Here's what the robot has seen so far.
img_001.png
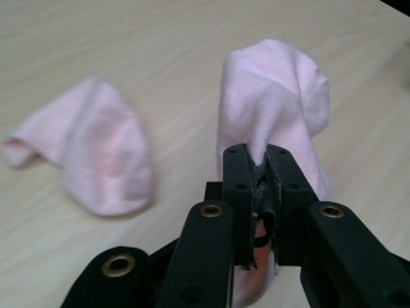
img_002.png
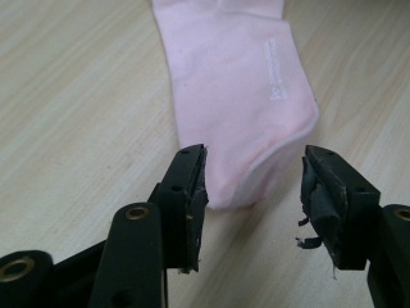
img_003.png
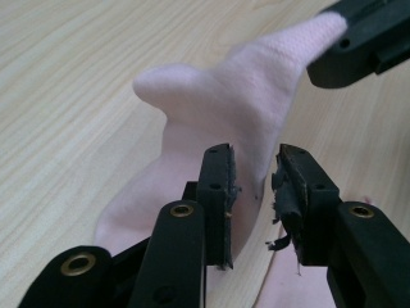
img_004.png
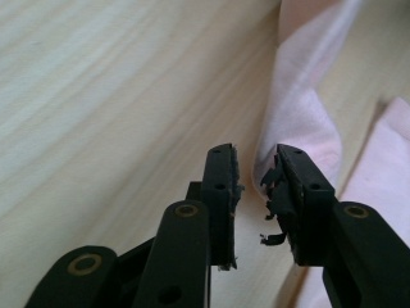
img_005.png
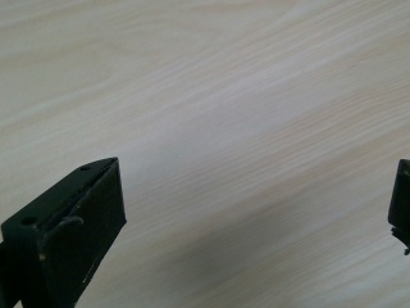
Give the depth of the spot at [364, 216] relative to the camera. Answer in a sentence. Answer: The spot at [364, 216] lies at roughly 13.4cm from the camera.
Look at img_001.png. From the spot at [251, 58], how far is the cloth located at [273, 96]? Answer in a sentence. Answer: The Euclidean distance from the spot at [251, 58] to the cloth located at [273, 96] measures 3.1cm.
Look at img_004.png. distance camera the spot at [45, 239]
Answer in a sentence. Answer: The spot at [45, 239] sits 11.0cm from the camera.
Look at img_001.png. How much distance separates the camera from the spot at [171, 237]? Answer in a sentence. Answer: Measured from the camera, the spot at [171, 237] is 21.4cm away.
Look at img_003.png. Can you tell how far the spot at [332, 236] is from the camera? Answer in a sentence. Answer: The spot at [332, 236] appears at a camera distance of 7.6cm.
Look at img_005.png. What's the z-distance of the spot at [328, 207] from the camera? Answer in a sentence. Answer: The camera sees the spot at [328, 207] at a depth of 13.7cm.
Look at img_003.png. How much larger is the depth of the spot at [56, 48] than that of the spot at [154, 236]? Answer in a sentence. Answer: Behind the spot at [154, 236], at a greater camera distance, sits the spot at [56, 48], by 16.1cm.
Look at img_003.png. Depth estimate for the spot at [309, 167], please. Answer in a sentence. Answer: Judging by eye, the spot at [309, 167] is 8.6cm from the camera.
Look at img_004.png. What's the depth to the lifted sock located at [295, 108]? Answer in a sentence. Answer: Measured from the camera, the lifted sock located at [295, 108] is 12.6cm away.
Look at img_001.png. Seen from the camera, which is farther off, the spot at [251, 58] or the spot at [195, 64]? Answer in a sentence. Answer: Of the pair the spot at [251, 58] and the spot at [195, 64], the one farther out is the spot at [195, 64].
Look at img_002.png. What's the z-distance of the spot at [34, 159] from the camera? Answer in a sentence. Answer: The camera depth at the spot at [34, 159] is 15.5cm.
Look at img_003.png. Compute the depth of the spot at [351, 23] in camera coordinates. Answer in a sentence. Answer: The z-distance from the camera to the spot at [351, 23] is 8.2cm.
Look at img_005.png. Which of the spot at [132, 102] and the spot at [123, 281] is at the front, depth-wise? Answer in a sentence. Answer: When the spot at [132, 102] and the spot at [123, 281] are compared by distance to the camera, the closer is the spot at [123, 281].
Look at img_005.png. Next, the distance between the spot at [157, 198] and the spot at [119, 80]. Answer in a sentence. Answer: The estimated distance from the spot at [119, 80] to the spot at [157, 198] is 7.4cm.
